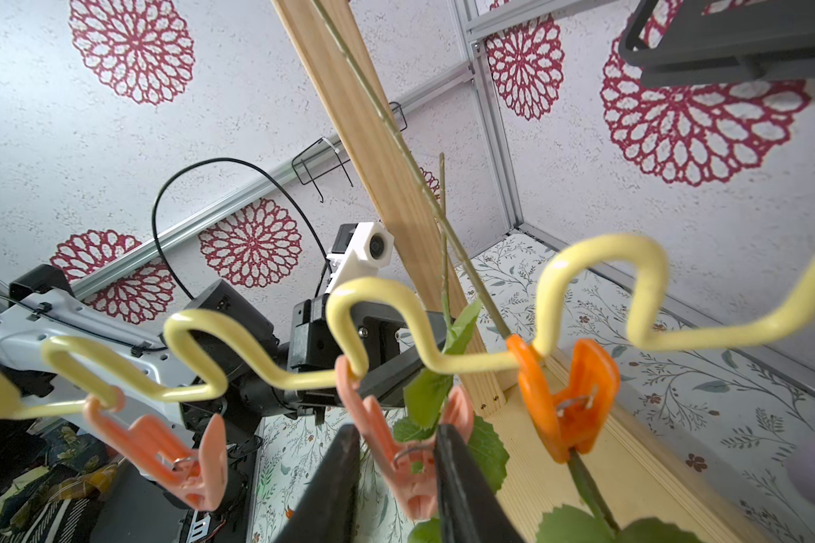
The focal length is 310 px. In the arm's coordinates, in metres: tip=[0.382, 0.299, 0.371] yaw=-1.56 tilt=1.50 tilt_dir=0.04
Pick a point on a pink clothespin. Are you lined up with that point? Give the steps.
Pink clothespin: pixel (413, 473)
Going straight down, the gripper lands at: (413, 465)
Offset right in the picture ≈ -0.002 m
Offset up in the picture ≈ 0.000 m
Picture right, in the arm's axes = (cos(yaw), sin(yaw)) = (cos(-1.56), sin(-1.56)) = (0.011, -1.000)
Picture up, in the arm's axes = (-sin(yaw), cos(yaw)) = (1.000, 0.011)
Move = offset right × picture right + offset up × picture up = -0.002 × (0.011, -1.000) + 0.000 × (1.000, 0.011) = (0.000, 0.002) m
Target = tip + move = (0.382, 0.299) + (0.000, 0.002) = (0.382, 0.301) m
Distance to move = √(0.000² + 0.002²) = 0.002 m
Lined up (within 0.02 m)? 0.002 < 0.02, so yes
